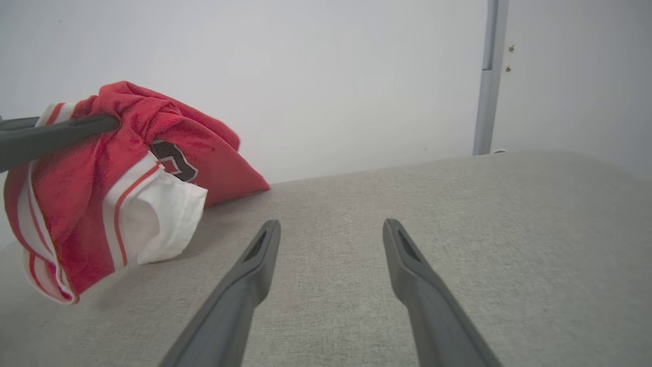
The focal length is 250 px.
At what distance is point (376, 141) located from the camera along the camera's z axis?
56.2cm

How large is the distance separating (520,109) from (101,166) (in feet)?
2.464

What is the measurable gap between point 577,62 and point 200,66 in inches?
31.36

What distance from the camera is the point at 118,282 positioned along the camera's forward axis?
27.2 centimetres

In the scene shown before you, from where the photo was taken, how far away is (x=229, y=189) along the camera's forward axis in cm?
36.0

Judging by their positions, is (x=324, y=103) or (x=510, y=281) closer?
(x=510, y=281)

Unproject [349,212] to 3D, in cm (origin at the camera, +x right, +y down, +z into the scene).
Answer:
(3.1, 3.5, 30.3)

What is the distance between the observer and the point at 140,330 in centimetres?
21.5

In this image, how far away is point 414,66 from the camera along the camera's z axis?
0.485m

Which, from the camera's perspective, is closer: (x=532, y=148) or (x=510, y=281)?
(x=510, y=281)

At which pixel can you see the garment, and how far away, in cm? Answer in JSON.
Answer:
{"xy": [101, 168], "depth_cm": 21.5}

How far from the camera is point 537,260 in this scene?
203 millimetres

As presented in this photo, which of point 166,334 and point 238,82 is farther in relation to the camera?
point 238,82

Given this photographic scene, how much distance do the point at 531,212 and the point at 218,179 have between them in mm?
363

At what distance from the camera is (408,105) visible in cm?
52.2

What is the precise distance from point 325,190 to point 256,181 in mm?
108

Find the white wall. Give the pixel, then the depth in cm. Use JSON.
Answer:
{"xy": [305, 76], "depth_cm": 50.2}

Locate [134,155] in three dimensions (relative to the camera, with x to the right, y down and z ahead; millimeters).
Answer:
(-173, -25, 225)

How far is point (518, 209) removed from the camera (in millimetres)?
261
